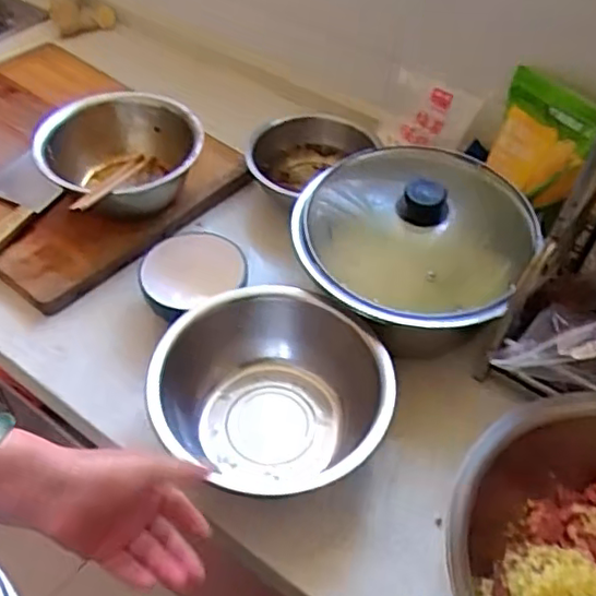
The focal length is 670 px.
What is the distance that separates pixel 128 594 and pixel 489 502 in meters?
0.870

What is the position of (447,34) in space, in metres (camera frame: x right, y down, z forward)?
(0.236, -0.417, 1.064)

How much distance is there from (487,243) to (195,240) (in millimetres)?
318

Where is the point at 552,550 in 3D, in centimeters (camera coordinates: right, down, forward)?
(20.4, 20.3, 53.8)

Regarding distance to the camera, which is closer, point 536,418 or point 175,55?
point 536,418

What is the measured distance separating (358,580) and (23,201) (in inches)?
22.92

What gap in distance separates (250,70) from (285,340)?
51.4cm

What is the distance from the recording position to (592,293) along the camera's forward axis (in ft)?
2.201

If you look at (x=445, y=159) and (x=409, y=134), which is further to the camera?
(x=409, y=134)

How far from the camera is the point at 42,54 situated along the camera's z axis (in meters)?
1.011

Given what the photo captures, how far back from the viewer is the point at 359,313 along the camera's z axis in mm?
644

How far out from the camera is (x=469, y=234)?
73.8 cm

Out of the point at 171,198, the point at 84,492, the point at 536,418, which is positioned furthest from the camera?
the point at 171,198

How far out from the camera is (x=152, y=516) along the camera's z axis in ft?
1.652

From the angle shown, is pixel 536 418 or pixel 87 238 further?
pixel 87 238

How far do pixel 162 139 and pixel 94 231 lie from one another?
153 millimetres

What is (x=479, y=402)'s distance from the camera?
2.400 ft

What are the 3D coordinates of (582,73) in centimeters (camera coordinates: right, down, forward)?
(42.4, -33.4, 100.5)

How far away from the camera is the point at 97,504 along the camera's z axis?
44.2 cm

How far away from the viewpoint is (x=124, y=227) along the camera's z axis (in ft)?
2.660

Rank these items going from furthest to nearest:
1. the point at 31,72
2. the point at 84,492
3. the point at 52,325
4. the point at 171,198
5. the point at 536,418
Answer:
1. the point at 31,72
2. the point at 171,198
3. the point at 52,325
4. the point at 536,418
5. the point at 84,492

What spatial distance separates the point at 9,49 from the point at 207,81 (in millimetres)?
319

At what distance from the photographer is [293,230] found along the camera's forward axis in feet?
2.331
